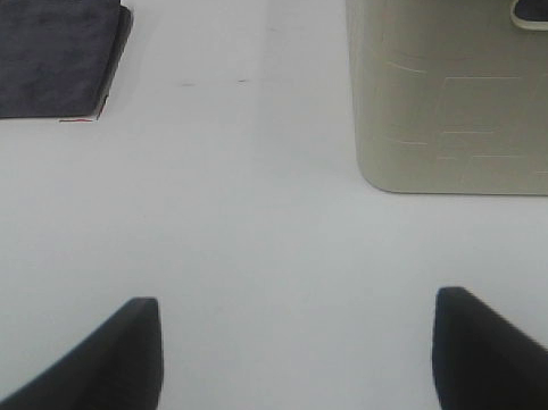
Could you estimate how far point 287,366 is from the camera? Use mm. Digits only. 369
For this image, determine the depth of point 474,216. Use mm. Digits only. 436
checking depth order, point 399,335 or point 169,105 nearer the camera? point 399,335
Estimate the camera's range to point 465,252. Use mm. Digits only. 417
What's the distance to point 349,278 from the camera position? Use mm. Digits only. 407
